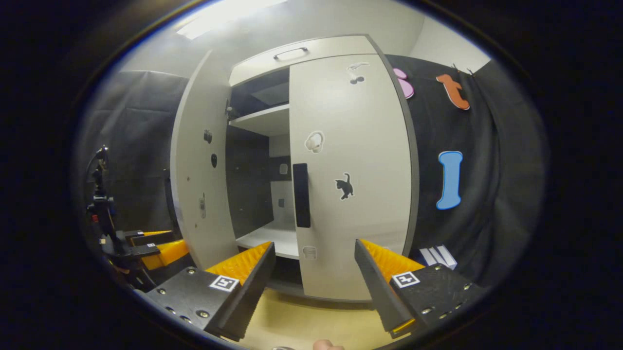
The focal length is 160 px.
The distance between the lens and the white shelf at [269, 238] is 0.52 meters.
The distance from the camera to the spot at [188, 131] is 0.29 meters.
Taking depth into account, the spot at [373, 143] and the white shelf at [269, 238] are 0.49 meters apart.
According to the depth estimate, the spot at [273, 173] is 0.70 meters from the camera.
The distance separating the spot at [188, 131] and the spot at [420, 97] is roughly 0.88 meters.
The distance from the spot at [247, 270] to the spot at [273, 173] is 0.64 meters.
